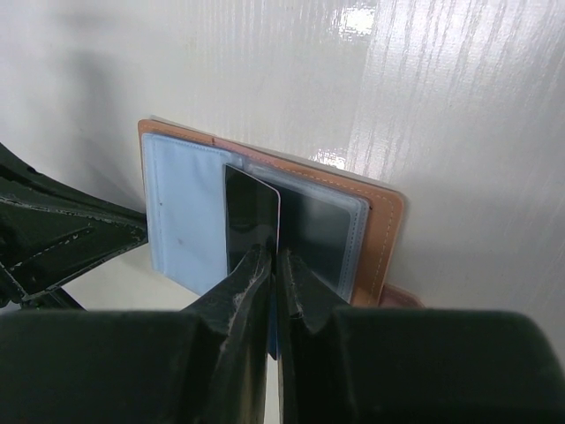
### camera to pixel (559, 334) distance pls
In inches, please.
4.4 inches.

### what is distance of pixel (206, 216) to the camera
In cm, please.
19.2 centimeters.

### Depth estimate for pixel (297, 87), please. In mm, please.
142 millimeters.

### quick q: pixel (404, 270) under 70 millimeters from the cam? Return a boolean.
False

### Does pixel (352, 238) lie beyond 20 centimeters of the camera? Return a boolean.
False

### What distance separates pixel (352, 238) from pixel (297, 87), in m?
0.066 meters.

